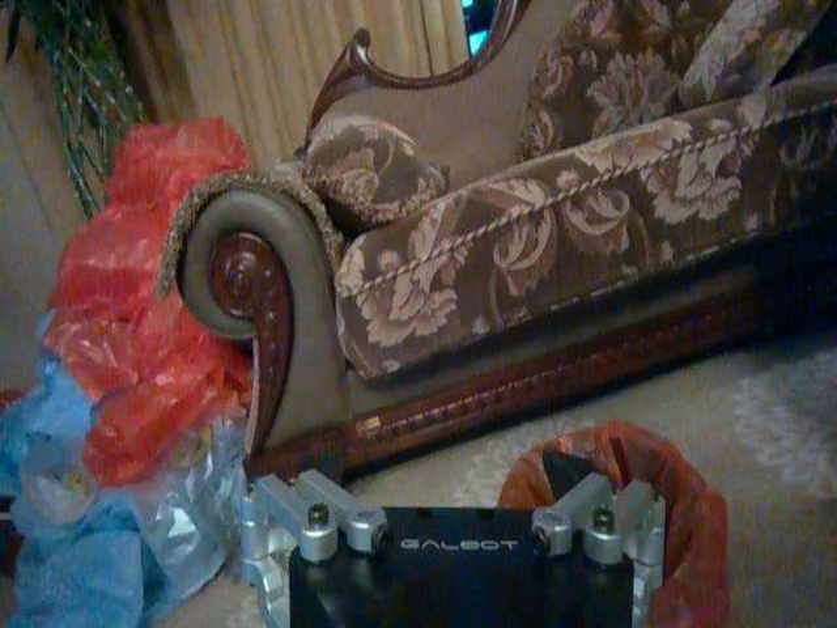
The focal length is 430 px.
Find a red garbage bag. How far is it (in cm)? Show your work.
Pixel: (158, 373)
Edges: (143, 125), (147, 473)
Size in the image = √((147 - 143)² + (473 - 125)²) = 348 px
True size ≈ 88.9 cm
Depth = focal length × true size / size in the image = 430 × 88.9 / 348 = 109.8 cm
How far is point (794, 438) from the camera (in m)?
0.835
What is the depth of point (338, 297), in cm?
88.2
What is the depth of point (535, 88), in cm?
146.6
